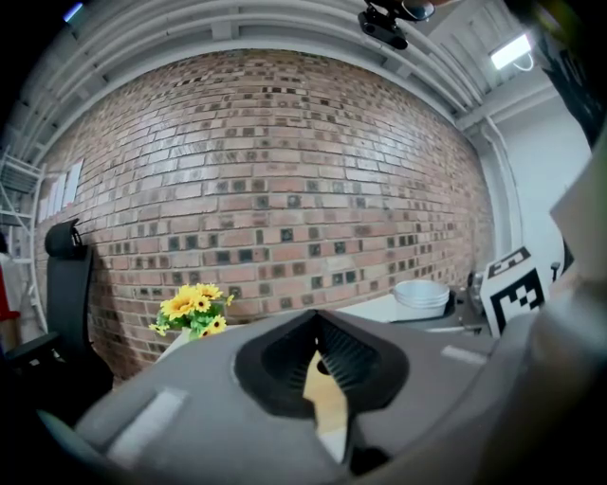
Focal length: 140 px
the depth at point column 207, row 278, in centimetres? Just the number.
40.0
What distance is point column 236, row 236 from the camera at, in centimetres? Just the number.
43.1
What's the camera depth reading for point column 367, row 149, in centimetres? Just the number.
56.9
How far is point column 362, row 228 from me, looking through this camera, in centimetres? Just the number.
54.1
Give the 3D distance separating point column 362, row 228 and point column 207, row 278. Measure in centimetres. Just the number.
58.8
